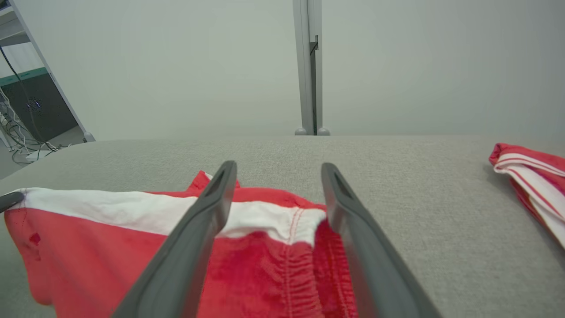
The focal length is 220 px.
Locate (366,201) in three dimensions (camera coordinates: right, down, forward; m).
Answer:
(0.090, 0.047, 0.225)

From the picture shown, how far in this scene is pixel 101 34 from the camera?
0.673 metres

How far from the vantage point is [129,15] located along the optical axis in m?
0.624

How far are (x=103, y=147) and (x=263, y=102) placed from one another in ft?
1.389

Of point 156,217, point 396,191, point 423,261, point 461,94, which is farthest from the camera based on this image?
point 461,94

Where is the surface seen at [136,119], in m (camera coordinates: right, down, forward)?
(-0.558, -0.143, 0.820)

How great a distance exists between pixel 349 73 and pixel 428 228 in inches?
18.91

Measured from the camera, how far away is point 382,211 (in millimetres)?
211

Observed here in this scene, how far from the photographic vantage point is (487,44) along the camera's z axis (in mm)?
465

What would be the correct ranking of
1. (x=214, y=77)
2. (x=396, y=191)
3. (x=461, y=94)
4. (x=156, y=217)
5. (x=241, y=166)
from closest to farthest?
(x=156, y=217), (x=396, y=191), (x=241, y=166), (x=461, y=94), (x=214, y=77)

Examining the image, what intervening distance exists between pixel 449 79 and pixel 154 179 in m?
0.678

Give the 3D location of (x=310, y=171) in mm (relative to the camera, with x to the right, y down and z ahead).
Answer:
(38, 19, 282)

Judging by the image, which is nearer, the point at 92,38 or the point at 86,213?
the point at 86,213

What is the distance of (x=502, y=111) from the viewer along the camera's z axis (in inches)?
20.51

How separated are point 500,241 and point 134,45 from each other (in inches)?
36.29

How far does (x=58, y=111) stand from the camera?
1.556m

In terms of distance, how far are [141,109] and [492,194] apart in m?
0.960

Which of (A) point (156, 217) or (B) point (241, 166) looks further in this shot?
(B) point (241, 166)

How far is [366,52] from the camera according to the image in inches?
21.16

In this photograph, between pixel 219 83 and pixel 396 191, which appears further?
pixel 219 83

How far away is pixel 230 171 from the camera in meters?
0.098

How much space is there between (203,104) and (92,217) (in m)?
0.566

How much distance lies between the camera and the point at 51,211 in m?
0.213
